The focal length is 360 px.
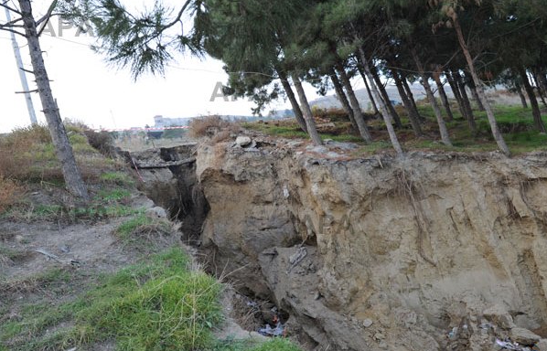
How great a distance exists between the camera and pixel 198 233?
14.0 metres

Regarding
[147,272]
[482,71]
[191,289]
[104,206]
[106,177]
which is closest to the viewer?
[191,289]

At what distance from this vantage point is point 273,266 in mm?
10974

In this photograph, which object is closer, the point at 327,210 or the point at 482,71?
the point at 327,210

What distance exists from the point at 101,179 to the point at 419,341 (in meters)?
8.69

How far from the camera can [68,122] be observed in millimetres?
14151

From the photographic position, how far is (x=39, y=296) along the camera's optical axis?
174 inches

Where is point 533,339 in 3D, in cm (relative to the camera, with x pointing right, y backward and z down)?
(553, -759, 349)

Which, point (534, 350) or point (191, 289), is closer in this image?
point (191, 289)

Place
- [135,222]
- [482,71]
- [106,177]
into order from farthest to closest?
[482,71], [106,177], [135,222]

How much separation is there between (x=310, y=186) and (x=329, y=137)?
126 inches

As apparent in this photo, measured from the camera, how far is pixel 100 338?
3.54 metres

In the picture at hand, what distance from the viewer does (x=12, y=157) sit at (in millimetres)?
8331

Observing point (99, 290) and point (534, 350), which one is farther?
point (534, 350)

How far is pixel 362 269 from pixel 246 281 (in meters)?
4.20

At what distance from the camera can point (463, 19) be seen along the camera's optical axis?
401 inches

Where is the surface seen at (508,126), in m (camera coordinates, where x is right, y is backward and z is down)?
(9.24, -14.10, -1.93)

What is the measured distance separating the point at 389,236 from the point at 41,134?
1125 centimetres

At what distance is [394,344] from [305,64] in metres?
7.03

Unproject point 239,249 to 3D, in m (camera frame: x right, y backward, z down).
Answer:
(-1.15, -12.03, 2.50)

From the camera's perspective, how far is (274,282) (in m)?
10.5

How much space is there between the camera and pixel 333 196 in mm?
9491

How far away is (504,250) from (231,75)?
970cm
